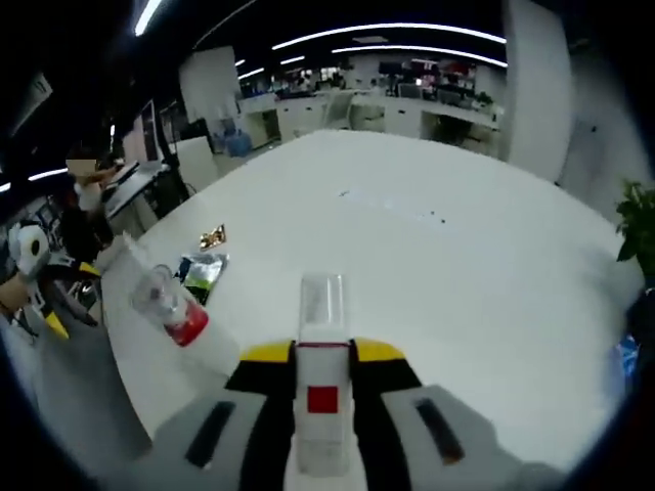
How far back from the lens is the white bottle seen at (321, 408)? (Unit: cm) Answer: roughly 8.3 centimeters
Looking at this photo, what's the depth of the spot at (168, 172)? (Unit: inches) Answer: roughly 21.7 inches
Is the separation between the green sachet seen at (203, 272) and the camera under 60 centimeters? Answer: yes
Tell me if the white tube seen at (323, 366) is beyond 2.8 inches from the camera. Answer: yes
